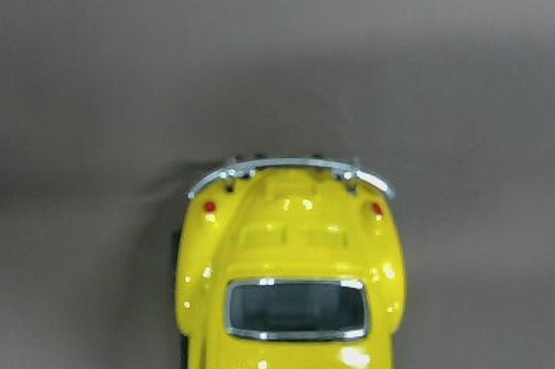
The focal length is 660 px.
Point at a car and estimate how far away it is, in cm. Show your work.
Pixel: (290, 275)
Edges: (188, 356), (390, 354)
Span in pixels = sqrt((390 - 188)^2 + (356 - 354)^2) = 202 px
Real span ≈ 3.9 cm
Distance from the camera = focal length * real span / span in pixels = 660 * 3.9 / 202 = 12.7 cm
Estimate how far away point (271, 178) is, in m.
0.130
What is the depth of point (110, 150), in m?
0.142
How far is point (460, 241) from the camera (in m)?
0.152
